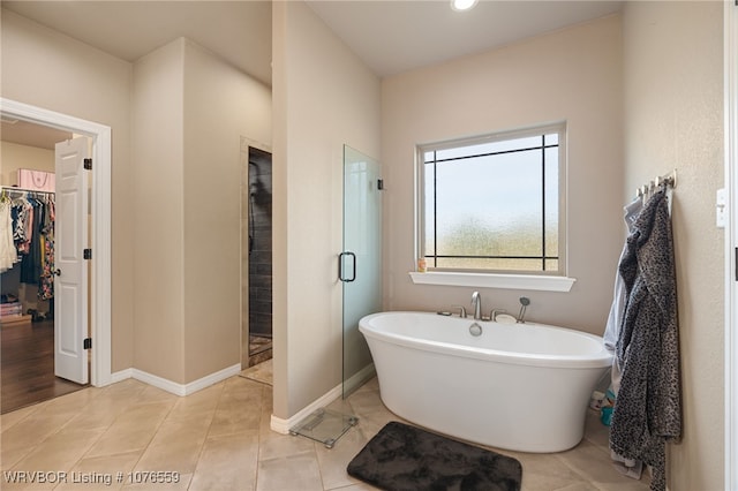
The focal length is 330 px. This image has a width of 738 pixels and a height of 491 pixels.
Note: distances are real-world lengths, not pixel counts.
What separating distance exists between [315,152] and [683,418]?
2.42 metres

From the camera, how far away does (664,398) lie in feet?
4.57

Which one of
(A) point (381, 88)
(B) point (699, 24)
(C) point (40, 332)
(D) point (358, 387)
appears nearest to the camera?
(B) point (699, 24)

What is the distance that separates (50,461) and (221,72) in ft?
9.77

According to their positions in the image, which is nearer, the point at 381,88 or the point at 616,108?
the point at 616,108

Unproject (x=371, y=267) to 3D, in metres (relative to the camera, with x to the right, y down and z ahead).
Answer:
(0.03, 0.20, 3.00)

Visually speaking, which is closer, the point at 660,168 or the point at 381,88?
the point at 660,168

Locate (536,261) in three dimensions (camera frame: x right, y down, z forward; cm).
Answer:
(139, 13, 273)

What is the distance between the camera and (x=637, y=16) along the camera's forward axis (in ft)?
6.59

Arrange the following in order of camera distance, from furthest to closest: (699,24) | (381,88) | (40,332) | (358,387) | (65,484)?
(40,332) > (381,88) > (358,387) > (65,484) > (699,24)

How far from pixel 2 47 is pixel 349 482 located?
3.56 meters

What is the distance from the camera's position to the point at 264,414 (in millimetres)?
2324

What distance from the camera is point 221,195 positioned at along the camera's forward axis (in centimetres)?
293

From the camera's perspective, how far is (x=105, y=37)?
260cm

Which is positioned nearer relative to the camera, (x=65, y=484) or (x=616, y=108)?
(x=65, y=484)

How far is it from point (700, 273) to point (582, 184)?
4.54 ft

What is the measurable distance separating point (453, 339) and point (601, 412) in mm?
1065

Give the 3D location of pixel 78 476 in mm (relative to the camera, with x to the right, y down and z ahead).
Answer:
(-1478, 1178, 1678)

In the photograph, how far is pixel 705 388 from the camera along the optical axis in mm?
1201

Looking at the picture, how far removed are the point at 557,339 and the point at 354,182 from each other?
1901 millimetres

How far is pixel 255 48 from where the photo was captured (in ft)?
9.13

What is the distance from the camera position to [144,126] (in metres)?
2.86

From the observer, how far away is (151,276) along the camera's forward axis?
283 centimetres
